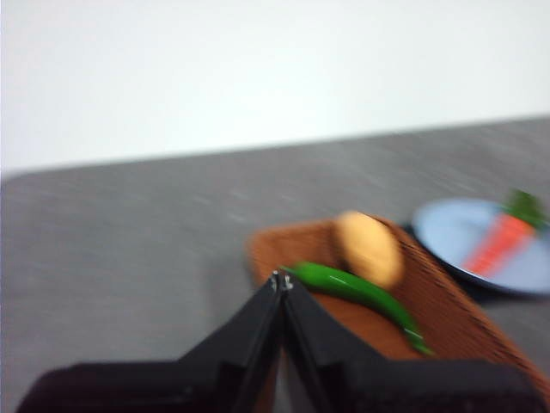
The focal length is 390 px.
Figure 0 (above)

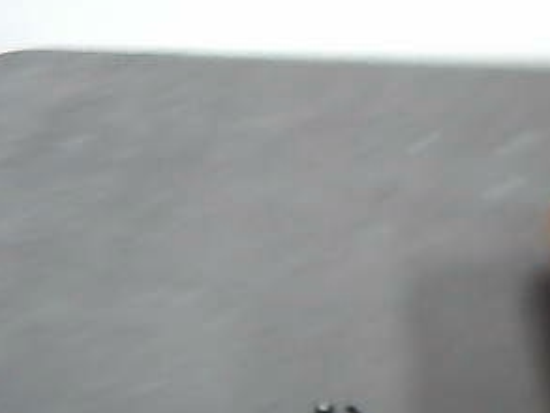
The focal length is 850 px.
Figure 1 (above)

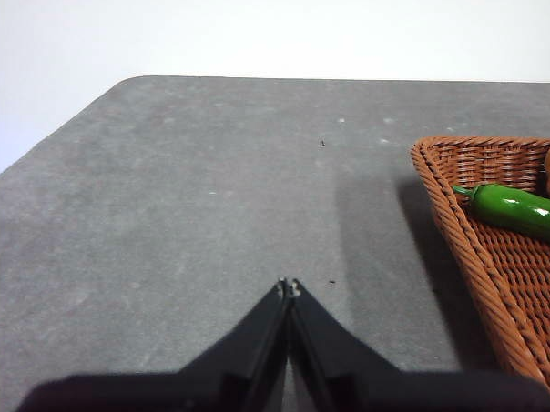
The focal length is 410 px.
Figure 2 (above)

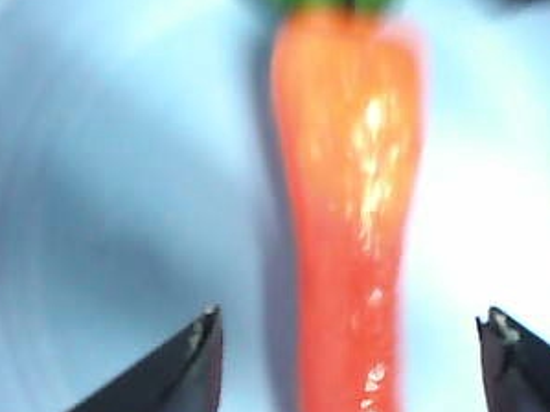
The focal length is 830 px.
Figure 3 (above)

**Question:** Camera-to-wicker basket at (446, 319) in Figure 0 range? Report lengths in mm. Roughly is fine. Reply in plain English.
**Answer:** The wicker basket at (446, 319) in Figure 0 sits about 399 mm away.

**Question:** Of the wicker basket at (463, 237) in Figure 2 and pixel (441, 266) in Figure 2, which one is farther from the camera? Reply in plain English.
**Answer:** Pixel (441, 266) in Figure 2 is more distant.

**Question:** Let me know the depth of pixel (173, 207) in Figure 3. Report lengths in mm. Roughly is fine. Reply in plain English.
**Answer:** Looks like 263 mm.

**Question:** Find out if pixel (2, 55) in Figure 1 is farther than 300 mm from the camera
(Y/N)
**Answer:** Y

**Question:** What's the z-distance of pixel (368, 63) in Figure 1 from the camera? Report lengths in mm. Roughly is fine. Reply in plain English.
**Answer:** Looks like 763 mm.

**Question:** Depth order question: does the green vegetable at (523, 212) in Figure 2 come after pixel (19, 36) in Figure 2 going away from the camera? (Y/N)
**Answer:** N

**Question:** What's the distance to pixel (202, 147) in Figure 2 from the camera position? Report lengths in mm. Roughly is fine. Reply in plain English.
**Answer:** 494 mm, roughly.

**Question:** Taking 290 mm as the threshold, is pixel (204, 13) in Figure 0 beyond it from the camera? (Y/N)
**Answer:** Y

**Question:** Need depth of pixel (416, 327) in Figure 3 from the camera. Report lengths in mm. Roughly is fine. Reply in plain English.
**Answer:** Looks like 262 mm.

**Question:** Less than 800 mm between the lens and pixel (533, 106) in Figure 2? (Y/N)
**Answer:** Y

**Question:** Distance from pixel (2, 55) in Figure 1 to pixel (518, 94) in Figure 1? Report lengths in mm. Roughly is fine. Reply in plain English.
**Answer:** Estimated: 443 mm.

